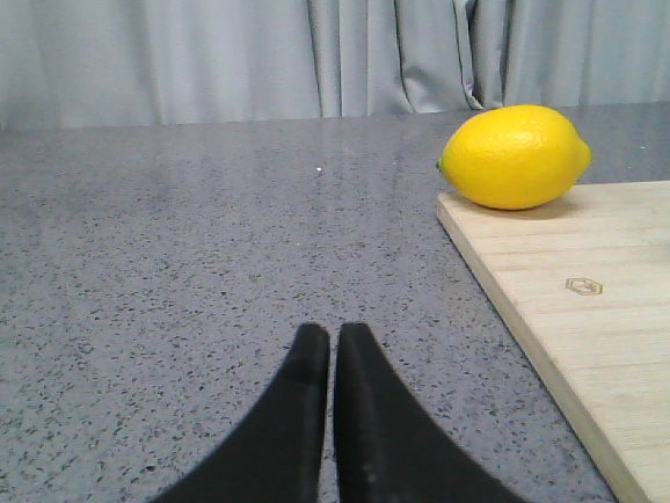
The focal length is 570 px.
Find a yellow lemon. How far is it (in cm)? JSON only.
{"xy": [515, 157], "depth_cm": 33.9}
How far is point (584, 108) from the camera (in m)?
0.72
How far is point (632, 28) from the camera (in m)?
0.73
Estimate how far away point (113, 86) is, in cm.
66.8
